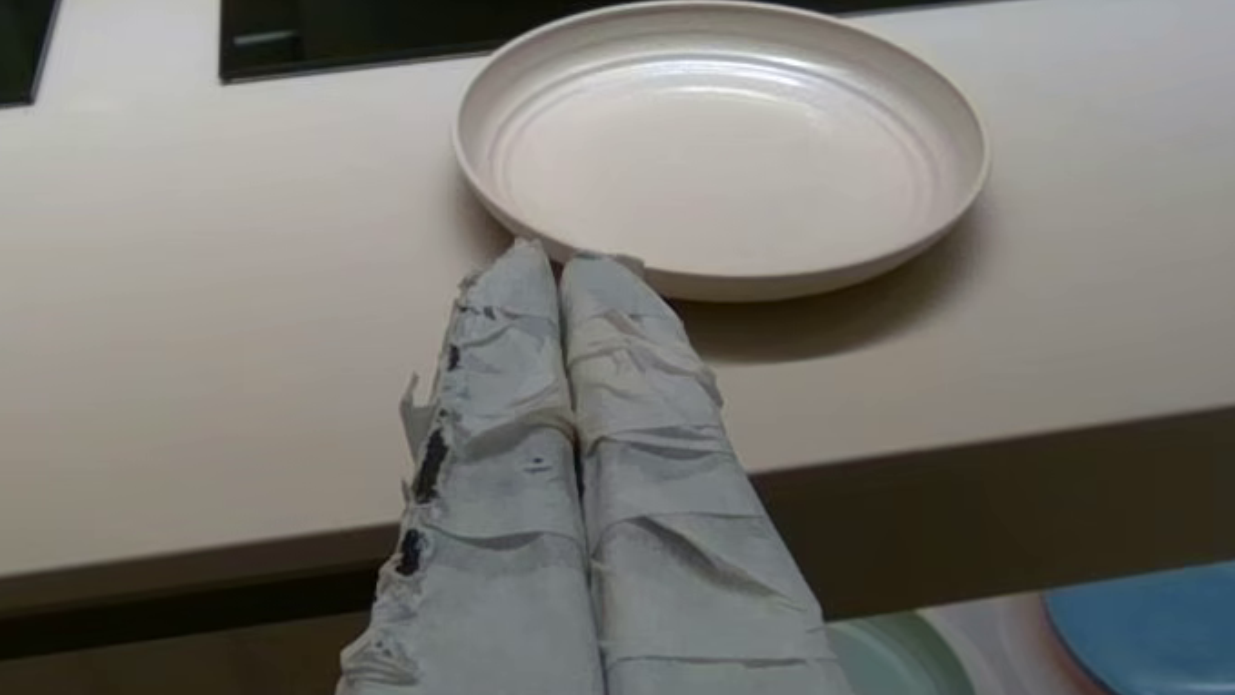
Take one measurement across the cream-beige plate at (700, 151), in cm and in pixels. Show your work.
Physical size ~ 19.2 cm
Endpoints: (457, 151), (988, 151)
Size in pixels = 988 - 457 = 531 px
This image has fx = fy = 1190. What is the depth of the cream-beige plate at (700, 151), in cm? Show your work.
Depth = focal length * physical size / size in pixels = 1190 * 19.2 / 531 = 43.0 cm
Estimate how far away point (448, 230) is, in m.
0.439
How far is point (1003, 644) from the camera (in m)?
0.767
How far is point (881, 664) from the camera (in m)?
0.750
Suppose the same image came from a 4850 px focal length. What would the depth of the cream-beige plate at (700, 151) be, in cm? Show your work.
Depth = focal length * physical size / size in pixels = 4850 * 19.2 / 531 = 175.4 cm
